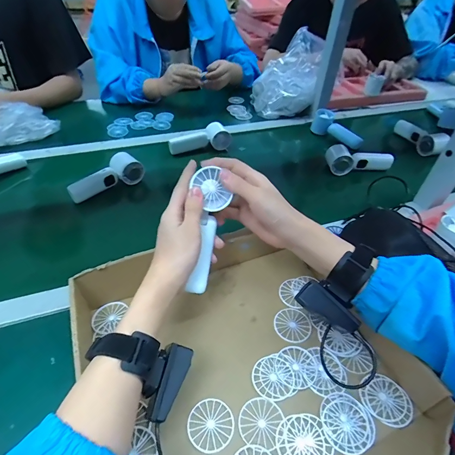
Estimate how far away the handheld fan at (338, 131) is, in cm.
83.3
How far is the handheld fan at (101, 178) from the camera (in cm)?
63.2
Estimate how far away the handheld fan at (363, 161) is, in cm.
70.9
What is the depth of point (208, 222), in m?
0.357
